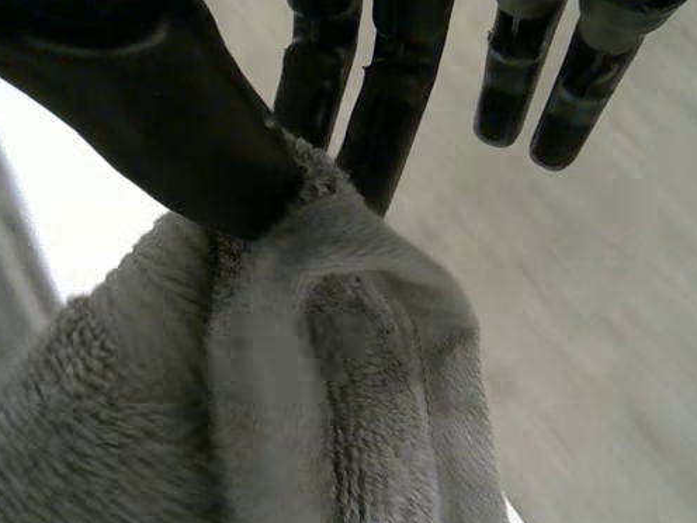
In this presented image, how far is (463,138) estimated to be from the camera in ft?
2.117

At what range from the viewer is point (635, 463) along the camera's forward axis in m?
0.520

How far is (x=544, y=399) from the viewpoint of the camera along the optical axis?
1.872ft

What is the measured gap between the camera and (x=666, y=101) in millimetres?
538

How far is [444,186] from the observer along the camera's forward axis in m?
0.652

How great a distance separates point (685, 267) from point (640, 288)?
0.042 m

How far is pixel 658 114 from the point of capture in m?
0.541

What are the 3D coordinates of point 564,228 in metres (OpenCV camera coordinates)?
(0.223, -0.034, 0.577)

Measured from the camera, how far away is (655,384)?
0.519 m

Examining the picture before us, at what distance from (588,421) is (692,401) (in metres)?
0.093

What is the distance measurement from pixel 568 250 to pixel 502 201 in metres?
0.089

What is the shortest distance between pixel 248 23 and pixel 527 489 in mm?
740

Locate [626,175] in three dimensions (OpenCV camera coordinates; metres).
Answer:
(0.273, -0.085, 0.551)

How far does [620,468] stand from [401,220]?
1.159 feet

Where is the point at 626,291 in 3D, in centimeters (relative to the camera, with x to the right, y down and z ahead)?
(27.0, 3.0, 54.0)

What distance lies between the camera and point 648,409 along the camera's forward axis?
1.706 feet

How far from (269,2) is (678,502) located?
80.2 cm

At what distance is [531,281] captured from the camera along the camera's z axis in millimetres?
589
